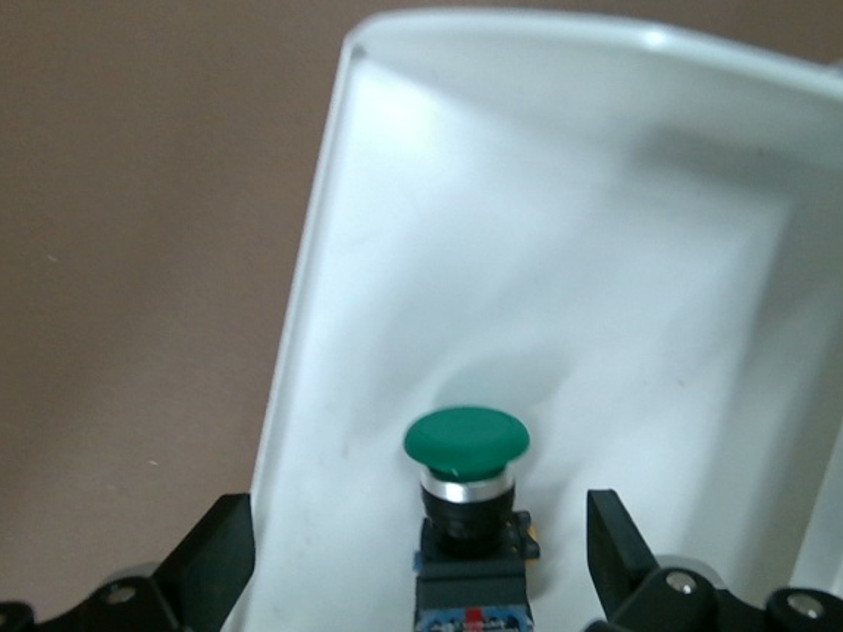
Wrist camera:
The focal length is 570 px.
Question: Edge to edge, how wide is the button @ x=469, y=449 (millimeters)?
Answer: 40mm

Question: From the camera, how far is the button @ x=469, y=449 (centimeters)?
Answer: 17.3cm

